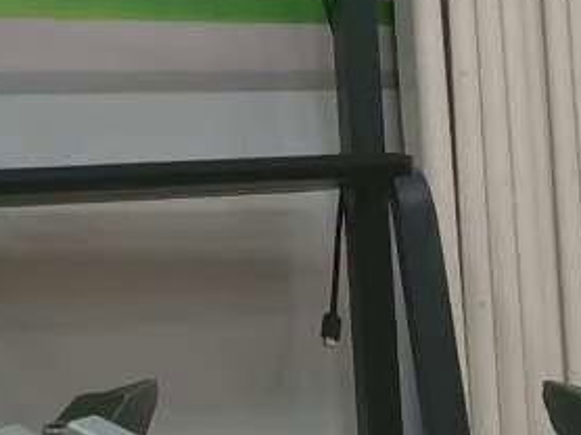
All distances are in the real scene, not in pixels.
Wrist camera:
Q1. Checking: how far is point 563,149 from point 364,210?
A1. 26.8cm

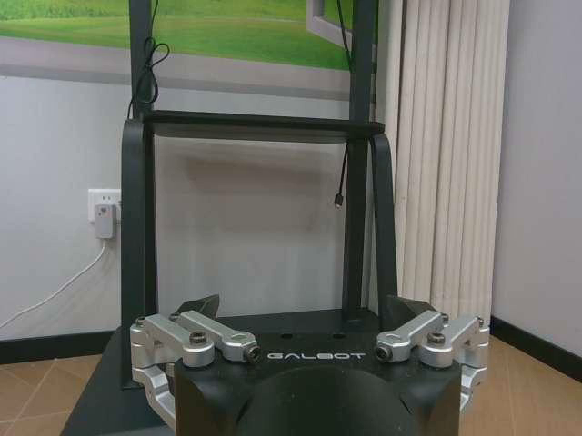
Q2. Checking: how far is point 387,210 from point 408,130?
A2. 28.4cm

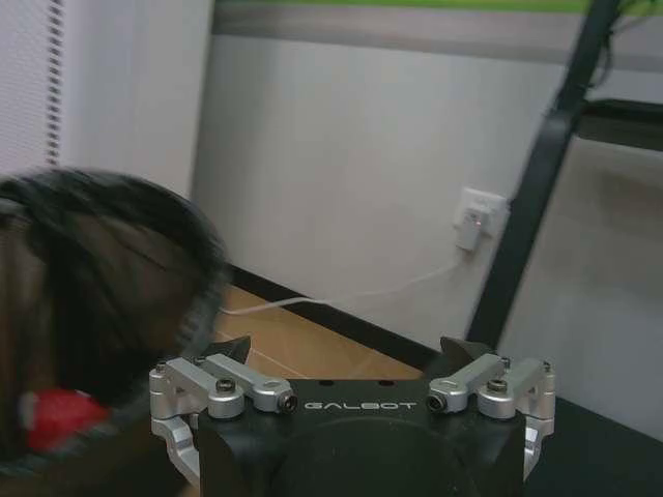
Q3. Checking: how far is point 295,290 from point 327,105?
A3. 49.1cm

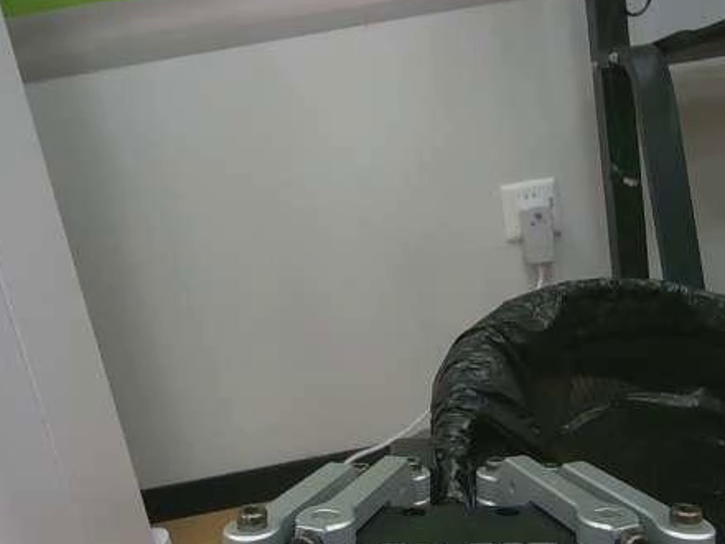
Q4. Checking: how far is point 182,15 from point 481,150?
A4. 45.9cm

